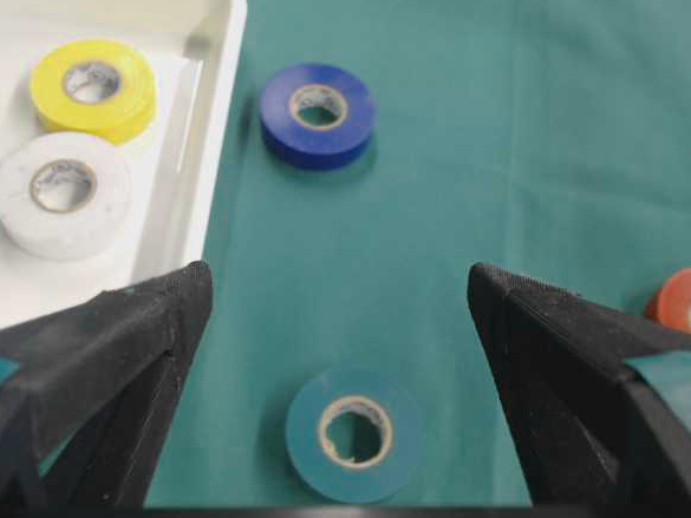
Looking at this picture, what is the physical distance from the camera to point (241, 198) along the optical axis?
1.521 feet

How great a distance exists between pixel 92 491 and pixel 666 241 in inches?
17.59

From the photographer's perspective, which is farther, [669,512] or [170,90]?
[170,90]

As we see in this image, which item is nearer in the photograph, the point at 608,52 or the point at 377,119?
the point at 377,119

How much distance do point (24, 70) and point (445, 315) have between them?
0.315 m

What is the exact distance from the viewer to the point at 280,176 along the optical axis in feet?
1.559

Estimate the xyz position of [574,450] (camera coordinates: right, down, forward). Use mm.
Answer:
(39, 32, 128)

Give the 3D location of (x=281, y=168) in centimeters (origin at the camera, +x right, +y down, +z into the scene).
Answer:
(-4.1, -5.8, 47.8)

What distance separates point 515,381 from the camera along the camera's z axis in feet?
0.457

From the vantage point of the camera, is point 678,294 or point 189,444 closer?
point 189,444

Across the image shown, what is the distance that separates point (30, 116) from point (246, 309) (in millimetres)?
190

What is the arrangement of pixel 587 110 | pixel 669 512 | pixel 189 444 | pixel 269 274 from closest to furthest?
1. pixel 669 512
2. pixel 189 444
3. pixel 269 274
4. pixel 587 110

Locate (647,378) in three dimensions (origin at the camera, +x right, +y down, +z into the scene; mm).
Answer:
(38, 15, 95)

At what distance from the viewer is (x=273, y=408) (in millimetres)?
404

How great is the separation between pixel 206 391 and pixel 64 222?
123 millimetres

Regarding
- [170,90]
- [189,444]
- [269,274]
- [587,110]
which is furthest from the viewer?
[587,110]

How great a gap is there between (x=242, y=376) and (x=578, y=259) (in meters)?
0.222

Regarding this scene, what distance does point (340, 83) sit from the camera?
1.624ft

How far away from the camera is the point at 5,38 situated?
0.496 m

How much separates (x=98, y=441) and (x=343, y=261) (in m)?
0.326

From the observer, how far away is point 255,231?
1.490 ft

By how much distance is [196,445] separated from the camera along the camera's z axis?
389 mm

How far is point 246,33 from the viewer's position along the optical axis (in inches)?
20.78
